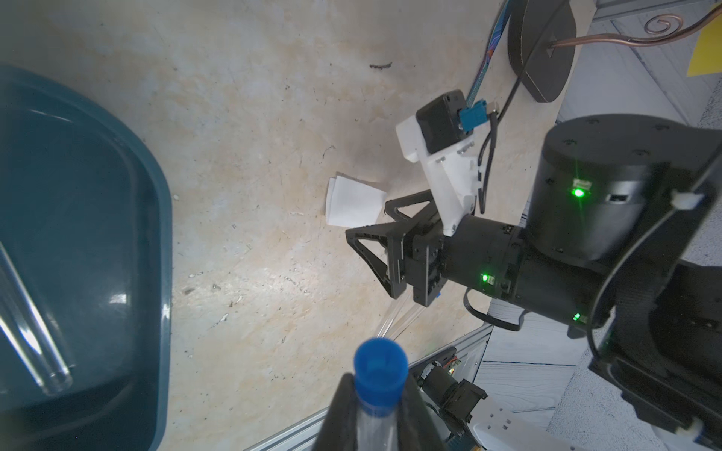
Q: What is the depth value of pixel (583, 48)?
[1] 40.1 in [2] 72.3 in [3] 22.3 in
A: [3] 22.3 in
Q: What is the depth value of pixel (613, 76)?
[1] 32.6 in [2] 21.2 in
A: [2] 21.2 in
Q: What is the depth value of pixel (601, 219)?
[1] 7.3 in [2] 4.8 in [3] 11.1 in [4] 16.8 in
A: [2] 4.8 in
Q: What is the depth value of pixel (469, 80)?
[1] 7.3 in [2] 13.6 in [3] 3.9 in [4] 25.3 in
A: [2] 13.6 in
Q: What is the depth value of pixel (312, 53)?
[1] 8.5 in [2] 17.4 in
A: [1] 8.5 in
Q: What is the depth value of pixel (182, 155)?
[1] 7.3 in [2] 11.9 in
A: [1] 7.3 in
